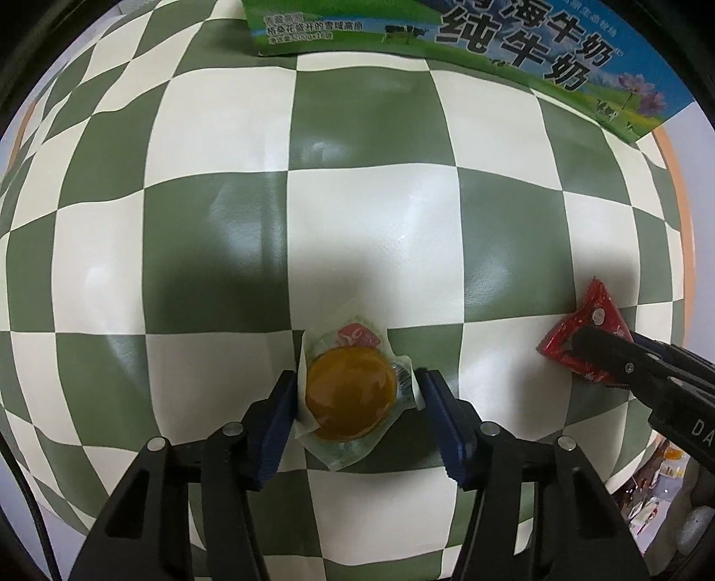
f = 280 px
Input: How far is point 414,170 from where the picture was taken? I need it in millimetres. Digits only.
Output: 112
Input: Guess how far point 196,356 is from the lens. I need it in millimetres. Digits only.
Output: 110
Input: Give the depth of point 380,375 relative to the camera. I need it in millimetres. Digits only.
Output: 97
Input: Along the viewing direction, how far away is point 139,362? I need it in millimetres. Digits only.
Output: 106
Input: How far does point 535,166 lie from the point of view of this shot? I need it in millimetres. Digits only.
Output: 115
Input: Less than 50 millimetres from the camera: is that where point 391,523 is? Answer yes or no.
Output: No.
